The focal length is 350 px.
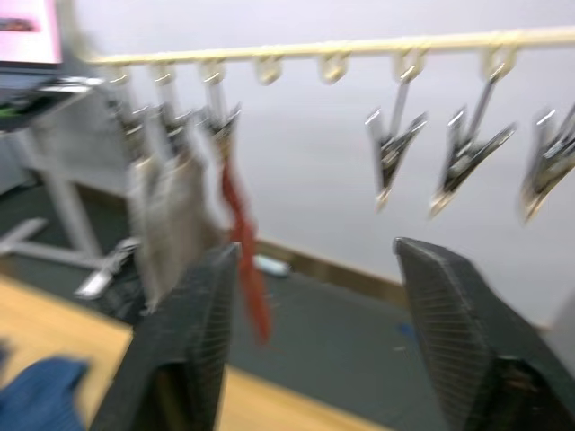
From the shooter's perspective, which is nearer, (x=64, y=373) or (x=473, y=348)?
(x=473, y=348)

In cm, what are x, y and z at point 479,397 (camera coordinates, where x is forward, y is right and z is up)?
(6.3, 3.5, -3.4)

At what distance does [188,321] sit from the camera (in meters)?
0.065

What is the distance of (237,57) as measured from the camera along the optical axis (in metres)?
0.205

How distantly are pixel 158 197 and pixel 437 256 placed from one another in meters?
0.187

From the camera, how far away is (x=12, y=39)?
1041mm

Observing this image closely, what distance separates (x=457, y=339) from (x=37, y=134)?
1.107m

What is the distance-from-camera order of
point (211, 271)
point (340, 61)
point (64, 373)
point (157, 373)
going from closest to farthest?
1. point (157, 373)
2. point (211, 271)
3. point (340, 61)
4. point (64, 373)

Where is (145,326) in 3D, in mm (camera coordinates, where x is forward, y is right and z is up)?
(65, -27, -21)

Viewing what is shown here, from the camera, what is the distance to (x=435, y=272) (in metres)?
0.078

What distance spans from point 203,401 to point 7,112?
3.539ft

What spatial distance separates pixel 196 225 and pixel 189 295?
185 mm

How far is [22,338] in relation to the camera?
1.054ft

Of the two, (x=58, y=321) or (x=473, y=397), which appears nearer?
(x=473, y=397)

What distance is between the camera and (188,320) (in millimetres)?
65

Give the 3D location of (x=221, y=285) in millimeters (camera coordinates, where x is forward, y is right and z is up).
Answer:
(77, -15, -16)

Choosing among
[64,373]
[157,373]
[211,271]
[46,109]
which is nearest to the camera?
[157,373]

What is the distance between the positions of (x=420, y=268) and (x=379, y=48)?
0.148 metres

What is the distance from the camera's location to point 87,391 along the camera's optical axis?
0.937 feet

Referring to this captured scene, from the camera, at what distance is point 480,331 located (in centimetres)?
6.2

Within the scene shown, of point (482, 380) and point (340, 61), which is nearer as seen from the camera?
point (482, 380)

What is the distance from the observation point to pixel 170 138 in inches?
8.88

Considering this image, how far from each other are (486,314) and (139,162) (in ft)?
0.703
